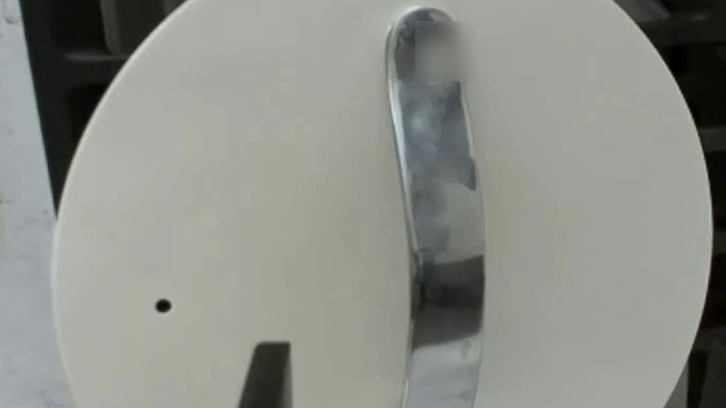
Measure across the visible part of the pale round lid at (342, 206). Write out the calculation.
True size: about 18.8 cm
Edge pixels: (79, 143), (705, 294)
Apparent size = sqrt((705 - 79)^2 + (294 - 143)^2) = 644 px
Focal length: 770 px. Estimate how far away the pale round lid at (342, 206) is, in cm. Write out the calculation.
Distance = focal length * true size / apparent size = 770 * 18.8 / 644 = 22.5 cm
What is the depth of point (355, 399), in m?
0.234
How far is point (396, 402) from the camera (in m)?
0.236
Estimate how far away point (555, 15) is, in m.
0.205
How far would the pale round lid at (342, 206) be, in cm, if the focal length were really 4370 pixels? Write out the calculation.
Distance = focal length * true size / apparent size = 4370 * 18.8 / 644 = 127.6 cm
